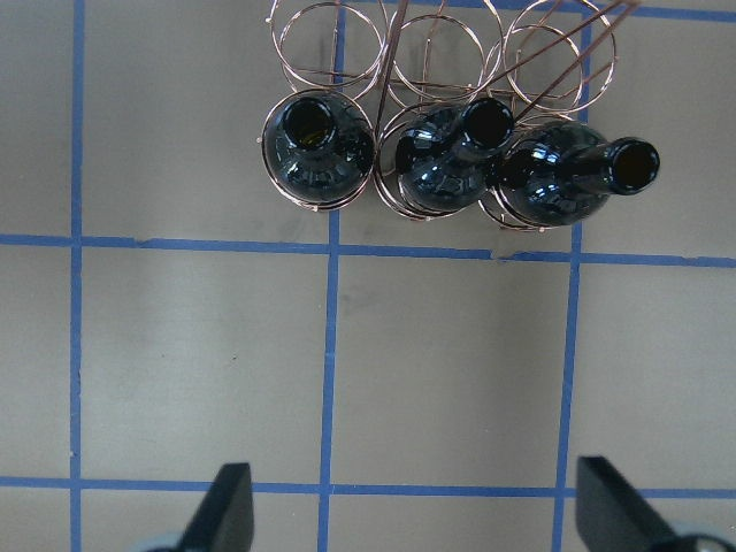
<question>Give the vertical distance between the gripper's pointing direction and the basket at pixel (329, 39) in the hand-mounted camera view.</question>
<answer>Up 24.8 centimetres.</answer>
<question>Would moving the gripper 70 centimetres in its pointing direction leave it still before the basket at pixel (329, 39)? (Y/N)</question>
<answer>N.</answer>
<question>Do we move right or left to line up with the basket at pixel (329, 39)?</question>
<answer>Left.</answer>
